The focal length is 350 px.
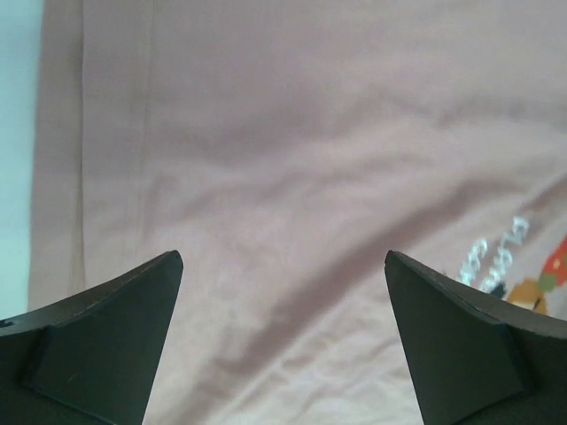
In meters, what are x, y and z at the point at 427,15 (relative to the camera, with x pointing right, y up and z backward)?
(0.076, 0.108, -0.184)

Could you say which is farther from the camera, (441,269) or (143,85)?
(441,269)

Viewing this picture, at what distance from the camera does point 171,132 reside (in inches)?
6.78

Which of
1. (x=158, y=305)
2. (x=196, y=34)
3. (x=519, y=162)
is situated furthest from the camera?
(x=519, y=162)

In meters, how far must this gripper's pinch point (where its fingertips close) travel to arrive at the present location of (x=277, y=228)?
0.07

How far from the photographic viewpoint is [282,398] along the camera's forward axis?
293mm

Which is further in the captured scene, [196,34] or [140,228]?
[140,228]

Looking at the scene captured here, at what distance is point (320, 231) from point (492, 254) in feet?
0.53

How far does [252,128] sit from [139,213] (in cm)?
7.6

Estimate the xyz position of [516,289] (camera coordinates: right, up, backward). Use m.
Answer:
(0.214, -0.066, -0.318)

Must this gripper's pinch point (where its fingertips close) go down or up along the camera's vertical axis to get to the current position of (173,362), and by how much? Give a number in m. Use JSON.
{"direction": "down", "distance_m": 0.083}

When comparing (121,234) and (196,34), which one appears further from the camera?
(121,234)

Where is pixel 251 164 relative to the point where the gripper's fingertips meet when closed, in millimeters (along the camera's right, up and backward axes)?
(-17, 47, -42)

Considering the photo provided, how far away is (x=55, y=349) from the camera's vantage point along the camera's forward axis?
69mm

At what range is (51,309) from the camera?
0.280ft

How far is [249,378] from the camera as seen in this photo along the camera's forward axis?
270 mm

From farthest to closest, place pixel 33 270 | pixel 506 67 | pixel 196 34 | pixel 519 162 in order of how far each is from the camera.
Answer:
pixel 519 162
pixel 506 67
pixel 33 270
pixel 196 34

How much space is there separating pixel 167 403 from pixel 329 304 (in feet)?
0.46

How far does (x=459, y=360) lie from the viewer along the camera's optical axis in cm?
8.6

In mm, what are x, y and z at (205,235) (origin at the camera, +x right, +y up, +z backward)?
(-47, -10, -203)

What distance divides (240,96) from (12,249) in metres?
0.14

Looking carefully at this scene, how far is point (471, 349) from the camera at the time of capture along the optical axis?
0.08m

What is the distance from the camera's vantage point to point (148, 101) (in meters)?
0.16

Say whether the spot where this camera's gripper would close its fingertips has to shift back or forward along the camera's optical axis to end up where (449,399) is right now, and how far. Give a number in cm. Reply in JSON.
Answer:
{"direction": "back", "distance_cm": 5.8}

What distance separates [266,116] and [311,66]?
3.4 centimetres

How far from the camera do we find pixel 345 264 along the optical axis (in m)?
0.24

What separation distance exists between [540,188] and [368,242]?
0.491 feet
